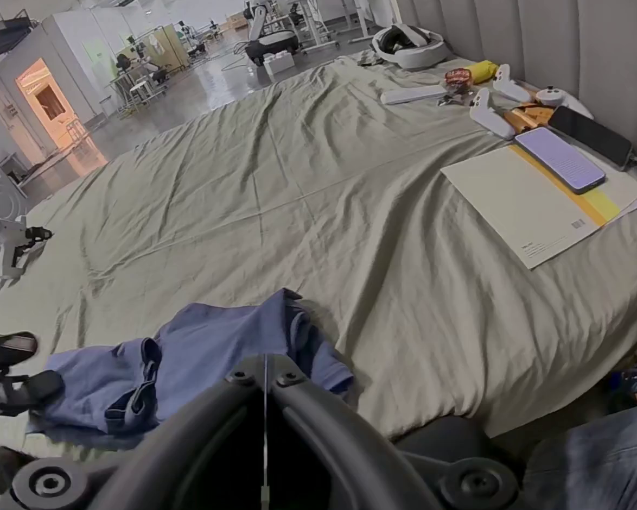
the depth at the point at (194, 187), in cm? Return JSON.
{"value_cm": 62}
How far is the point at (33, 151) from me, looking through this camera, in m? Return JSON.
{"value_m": 4.84}
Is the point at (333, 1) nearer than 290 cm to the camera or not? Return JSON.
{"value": false}
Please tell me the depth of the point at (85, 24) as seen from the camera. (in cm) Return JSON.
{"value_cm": 437}
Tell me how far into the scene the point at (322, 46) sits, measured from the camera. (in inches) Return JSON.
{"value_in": 131}
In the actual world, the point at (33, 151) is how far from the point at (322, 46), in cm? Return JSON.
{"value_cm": 696}
